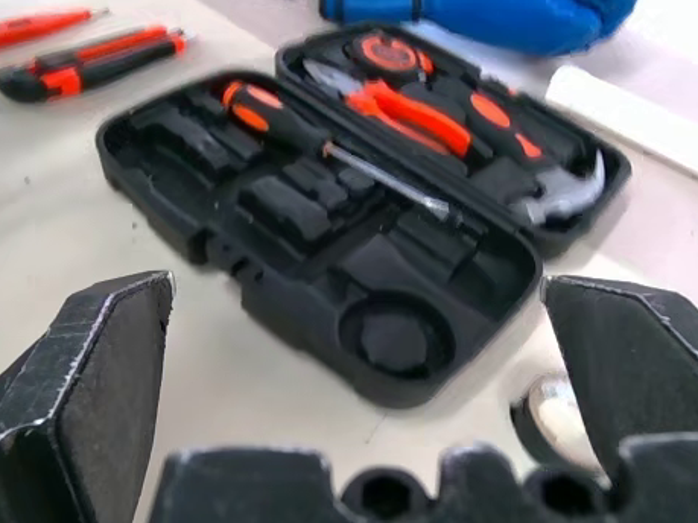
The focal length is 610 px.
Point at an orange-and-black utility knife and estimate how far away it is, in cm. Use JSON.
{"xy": [69, 72], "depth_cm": 39.1}
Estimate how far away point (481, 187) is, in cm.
35.2
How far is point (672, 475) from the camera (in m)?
0.051
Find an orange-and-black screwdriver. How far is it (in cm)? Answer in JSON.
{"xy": [257, 108], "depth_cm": 37.7}
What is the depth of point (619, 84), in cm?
47.1
